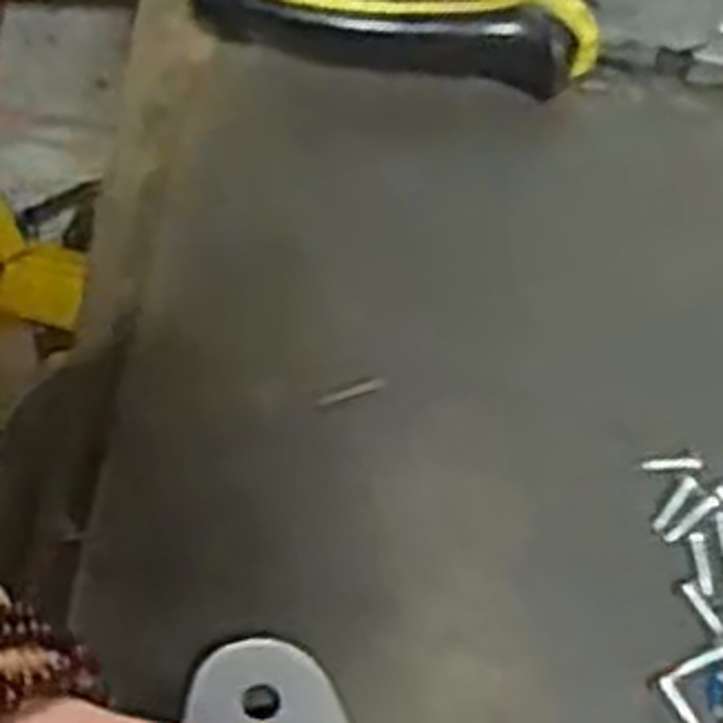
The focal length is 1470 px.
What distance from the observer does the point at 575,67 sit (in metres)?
0.40

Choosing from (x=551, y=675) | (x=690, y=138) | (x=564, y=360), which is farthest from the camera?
(x=690, y=138)

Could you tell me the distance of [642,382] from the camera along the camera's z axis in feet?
1.17

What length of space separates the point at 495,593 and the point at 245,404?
0.07 meters

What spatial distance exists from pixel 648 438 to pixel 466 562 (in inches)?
2.07

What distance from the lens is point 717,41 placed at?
401mm

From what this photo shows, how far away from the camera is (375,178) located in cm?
38.3

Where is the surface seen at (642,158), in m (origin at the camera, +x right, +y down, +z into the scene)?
(0.072, -0.052, 0.392)

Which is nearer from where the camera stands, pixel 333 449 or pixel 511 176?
pixel 333 449

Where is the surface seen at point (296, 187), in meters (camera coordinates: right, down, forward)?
(-0.017, -0.043, 0.375)

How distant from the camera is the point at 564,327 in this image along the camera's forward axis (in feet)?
1.19

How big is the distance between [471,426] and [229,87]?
0.11m

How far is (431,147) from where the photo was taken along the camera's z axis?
1.286ft

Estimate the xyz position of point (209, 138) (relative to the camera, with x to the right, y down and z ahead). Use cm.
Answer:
(-3.9, -5.7, 38.1)

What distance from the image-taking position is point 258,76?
0.39 metres

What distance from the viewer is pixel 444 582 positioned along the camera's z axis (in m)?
0.33

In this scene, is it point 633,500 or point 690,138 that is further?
point 690,138

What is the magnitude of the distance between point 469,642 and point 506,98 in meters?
0.15

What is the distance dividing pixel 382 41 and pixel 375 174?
36 mm

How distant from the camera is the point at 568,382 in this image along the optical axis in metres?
0.35

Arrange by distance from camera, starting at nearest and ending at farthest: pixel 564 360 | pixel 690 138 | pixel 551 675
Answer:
pixel 551 675 < pixel 564 360 < pixel 690 138
